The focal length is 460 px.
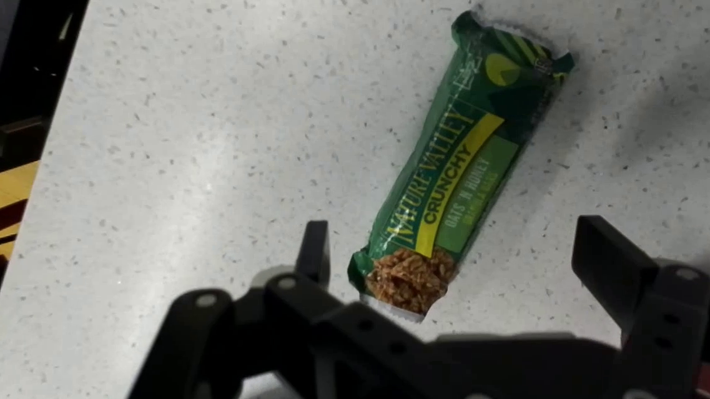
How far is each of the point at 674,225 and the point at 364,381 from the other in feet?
0.618

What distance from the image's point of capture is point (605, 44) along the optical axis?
0.184 metres

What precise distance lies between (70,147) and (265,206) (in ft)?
0.326

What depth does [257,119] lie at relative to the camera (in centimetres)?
21.1

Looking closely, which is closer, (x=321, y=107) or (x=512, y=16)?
(x=512, y=16)

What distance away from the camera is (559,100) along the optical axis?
194 mm

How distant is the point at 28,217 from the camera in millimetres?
242

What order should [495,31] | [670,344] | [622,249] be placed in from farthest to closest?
1. [495,31]
2. [622,249]
3. [670,344]

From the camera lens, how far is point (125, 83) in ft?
0.698

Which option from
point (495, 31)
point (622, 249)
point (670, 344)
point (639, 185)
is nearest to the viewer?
point (670, 344)

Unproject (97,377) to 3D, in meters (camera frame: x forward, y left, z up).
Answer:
(0.273, 0.150, -0.103)

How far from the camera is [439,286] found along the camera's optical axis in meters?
0.207

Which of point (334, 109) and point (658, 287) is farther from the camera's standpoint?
point (334, 109)

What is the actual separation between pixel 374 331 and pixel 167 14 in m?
0.177

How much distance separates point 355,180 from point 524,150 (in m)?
0.077

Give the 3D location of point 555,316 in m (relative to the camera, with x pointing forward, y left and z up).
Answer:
(0.228, -0.100, -0.059)

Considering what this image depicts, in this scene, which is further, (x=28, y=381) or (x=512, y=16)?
(x=28, y=381)

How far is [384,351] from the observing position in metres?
0.082

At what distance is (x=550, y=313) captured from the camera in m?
0.228

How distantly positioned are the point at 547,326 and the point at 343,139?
0.139 m

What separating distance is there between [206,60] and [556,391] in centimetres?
18.8

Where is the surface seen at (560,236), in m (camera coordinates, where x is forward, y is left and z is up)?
(0.214, -0.097, -0.018)

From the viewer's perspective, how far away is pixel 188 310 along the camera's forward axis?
0.104 metres
